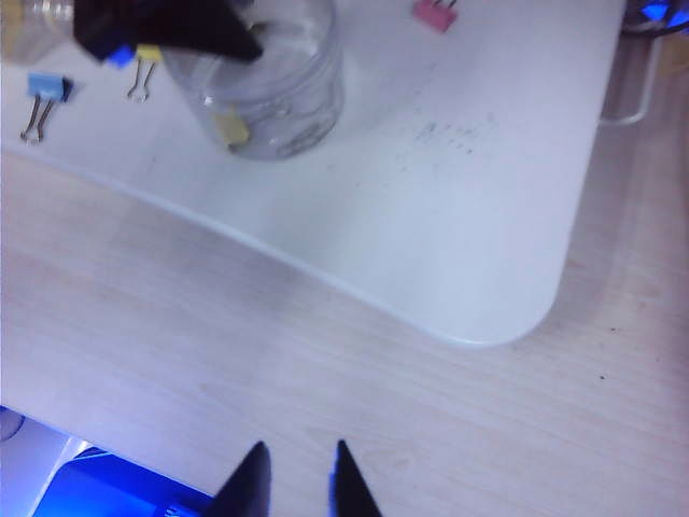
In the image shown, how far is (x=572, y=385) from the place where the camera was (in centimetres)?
31.5

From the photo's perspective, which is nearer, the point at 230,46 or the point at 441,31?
the point at 230,46

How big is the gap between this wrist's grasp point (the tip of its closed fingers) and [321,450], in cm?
22.8

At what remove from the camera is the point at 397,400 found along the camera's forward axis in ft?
1.034

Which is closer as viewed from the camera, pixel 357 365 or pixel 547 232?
pixel 547 232

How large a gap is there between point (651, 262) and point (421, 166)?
17.7cm

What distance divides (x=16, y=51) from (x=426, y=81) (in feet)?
0.899

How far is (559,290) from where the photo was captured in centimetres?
33.4

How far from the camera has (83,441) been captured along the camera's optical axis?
0.315 m

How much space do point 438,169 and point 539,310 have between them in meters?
0.102

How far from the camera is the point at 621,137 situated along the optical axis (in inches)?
14.50

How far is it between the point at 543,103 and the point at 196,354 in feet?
0.912

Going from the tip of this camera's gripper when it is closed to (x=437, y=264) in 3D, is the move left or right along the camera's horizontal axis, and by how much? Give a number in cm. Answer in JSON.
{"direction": "right", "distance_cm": 5.9}

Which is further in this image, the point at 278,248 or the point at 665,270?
the point at 665,270

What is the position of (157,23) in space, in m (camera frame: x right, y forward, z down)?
(-0.083, 0.213, -0.101)

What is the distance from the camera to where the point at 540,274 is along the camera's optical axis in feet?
0.912

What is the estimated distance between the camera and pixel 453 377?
12.54 inches

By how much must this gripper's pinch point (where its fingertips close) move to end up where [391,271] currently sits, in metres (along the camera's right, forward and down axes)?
(0.032, 0.186, -0.029)

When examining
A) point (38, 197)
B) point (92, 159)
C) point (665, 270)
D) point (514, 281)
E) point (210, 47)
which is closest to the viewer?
point (210, 47)

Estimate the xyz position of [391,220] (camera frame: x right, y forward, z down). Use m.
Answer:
(0.024, 0.292, -0.022)

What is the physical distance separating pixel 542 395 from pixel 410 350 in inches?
3.42

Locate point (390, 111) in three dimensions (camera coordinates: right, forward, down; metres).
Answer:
(0.025, 0.314, -0.093)

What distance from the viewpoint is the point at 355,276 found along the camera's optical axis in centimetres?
28.2

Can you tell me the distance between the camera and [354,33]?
33.4cm

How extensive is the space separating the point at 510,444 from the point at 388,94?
0.234 m

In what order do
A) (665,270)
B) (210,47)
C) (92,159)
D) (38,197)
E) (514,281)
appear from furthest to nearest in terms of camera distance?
1. (38,197)
2. (665,270)
3. (92,159)
4. (514,281)
5. (210,47)

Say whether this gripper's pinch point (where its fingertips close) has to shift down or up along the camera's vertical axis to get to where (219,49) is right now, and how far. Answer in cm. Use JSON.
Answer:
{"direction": "up", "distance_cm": 13.6}
